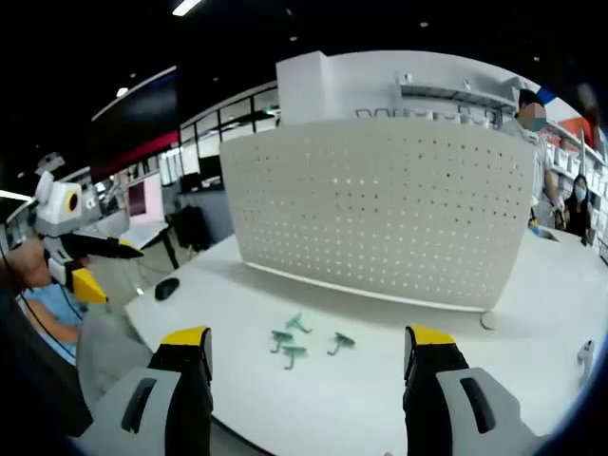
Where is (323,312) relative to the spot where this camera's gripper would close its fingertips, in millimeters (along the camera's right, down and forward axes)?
(23, 109, 281)

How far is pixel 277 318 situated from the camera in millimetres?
400

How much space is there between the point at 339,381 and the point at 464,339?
0.26 metres

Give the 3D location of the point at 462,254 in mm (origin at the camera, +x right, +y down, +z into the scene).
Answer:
(293, 36, 299)

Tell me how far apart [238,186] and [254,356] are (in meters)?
0.40

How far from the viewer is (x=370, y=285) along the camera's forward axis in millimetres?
428

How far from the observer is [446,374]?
48mm

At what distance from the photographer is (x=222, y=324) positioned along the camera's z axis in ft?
1.26

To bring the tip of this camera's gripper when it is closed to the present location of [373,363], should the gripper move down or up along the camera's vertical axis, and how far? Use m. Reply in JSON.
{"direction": "down", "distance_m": 0.161}

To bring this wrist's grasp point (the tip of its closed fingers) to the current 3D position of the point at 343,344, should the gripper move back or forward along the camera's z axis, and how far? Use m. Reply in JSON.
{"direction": "forward", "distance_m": 0.198}

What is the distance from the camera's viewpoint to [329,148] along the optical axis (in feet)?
1.14

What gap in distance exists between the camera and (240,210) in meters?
0.52

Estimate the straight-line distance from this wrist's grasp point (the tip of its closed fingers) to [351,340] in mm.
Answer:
240

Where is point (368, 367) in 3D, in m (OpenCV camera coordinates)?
(0.101, 0.220, 0.273)

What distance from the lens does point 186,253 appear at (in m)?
2.46

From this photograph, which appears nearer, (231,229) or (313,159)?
(313,159)

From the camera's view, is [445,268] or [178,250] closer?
[445,268]

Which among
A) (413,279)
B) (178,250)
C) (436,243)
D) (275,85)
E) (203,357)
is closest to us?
(203,357)

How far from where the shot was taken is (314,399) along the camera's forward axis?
9.05 inches

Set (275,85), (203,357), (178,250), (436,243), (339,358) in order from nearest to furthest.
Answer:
(203,357), (339,358), (436,243), (178,250), (275,85)

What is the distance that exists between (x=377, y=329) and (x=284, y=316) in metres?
0.20

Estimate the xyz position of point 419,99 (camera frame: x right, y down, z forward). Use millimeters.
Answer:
(1425, -1736, 1836)

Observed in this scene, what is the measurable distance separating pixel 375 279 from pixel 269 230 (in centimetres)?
28.2

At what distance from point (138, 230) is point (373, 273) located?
966mm

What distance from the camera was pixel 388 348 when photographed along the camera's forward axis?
0.988ft

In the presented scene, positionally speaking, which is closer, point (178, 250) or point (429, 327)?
point (429, 327)

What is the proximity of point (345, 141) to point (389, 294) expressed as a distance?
1.091 ft
